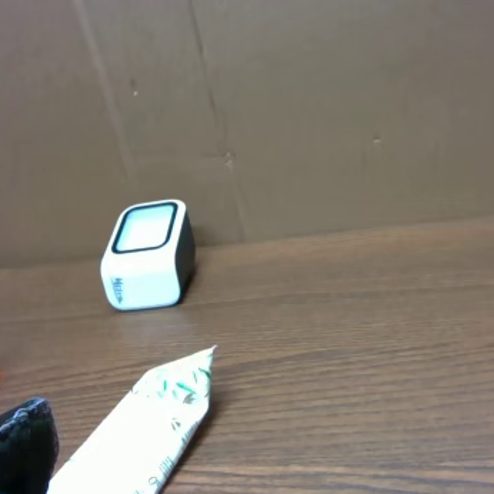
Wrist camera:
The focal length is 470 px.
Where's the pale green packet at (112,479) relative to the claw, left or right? left
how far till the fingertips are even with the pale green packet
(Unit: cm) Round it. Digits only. 13
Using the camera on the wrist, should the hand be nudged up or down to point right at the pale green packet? down
